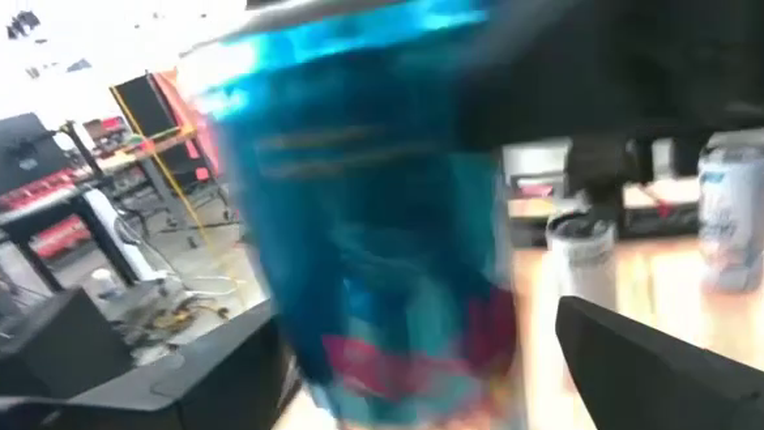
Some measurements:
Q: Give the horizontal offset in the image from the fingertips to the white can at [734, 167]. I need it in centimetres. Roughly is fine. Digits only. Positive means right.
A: +32
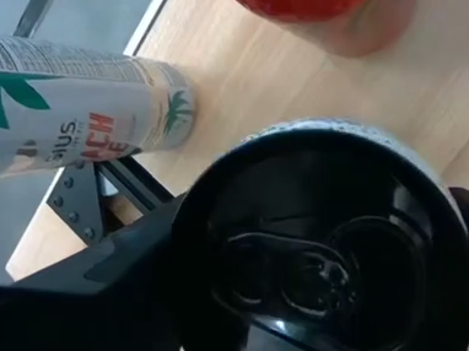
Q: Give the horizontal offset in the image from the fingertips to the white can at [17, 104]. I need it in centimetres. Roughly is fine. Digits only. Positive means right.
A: -11
